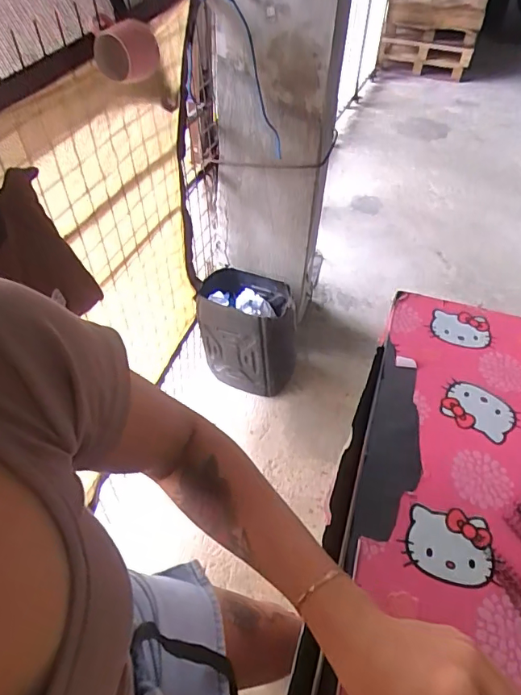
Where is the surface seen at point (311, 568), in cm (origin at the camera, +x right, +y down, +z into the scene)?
(3.8, 16.5, 36.6)

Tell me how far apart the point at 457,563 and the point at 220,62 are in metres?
1.270

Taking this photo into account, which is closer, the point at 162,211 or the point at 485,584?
the point at 485,584

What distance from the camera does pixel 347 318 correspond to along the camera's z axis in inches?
81.10

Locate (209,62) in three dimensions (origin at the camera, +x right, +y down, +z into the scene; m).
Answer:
(-0.135, -0.751, 1.289)

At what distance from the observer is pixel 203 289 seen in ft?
5.223

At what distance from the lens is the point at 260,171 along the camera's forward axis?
1.450 meters

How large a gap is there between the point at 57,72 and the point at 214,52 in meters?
0.594

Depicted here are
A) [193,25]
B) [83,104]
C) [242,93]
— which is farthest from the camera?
[242,93]

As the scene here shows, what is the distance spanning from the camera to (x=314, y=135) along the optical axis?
1346mm

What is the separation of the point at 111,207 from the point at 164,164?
230mm

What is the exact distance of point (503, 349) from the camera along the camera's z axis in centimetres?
65.6

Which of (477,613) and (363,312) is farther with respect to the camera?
(363,312)

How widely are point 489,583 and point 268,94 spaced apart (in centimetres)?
123.5

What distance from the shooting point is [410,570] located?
446 millimetres

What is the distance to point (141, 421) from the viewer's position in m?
0.412

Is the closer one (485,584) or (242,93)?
(485,584)

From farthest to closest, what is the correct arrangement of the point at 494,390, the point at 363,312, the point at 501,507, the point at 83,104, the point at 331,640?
the point at 363,312, the point at 83,104, the point at 494,390, the point at 501,507, the point at 331,640

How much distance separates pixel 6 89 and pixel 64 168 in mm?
162

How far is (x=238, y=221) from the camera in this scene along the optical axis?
1.618m

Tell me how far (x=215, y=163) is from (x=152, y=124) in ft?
1.353

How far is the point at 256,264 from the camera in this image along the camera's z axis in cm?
171.5

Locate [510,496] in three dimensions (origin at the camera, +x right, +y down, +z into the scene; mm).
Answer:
(254, 152, 499)
